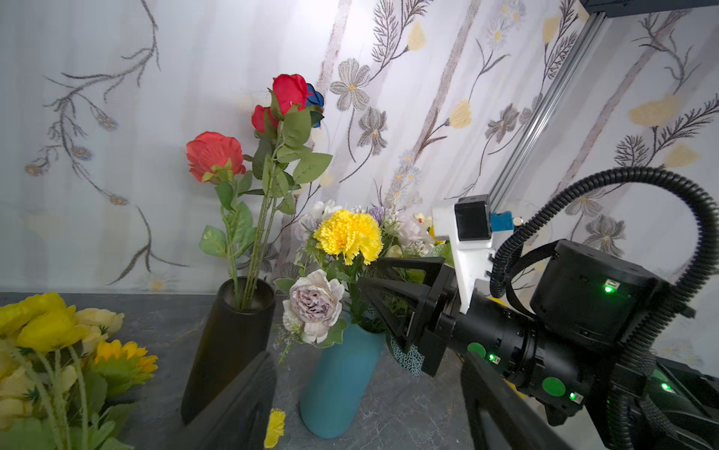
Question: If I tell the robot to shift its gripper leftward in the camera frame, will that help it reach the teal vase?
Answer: yes

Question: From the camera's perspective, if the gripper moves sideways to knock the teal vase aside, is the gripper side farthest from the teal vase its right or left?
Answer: right

